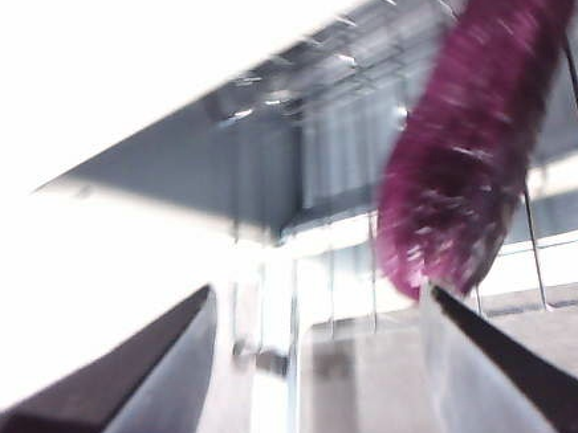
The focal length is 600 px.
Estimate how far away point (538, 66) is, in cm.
18.4
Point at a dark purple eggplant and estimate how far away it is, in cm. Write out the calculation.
Pixel: (455, 171)
Endpoints: (436, 60), (546, 100)
Span in the image = √((546 − 436)² + (100 − 60)²) = 117 px
Actual span ≈ 3.6 cm
Depth = focal length × actual span ÷ span in the image = 600 × 3.6 ÷ 117 = 18.5 cm
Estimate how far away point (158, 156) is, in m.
0.308
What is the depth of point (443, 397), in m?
0.099
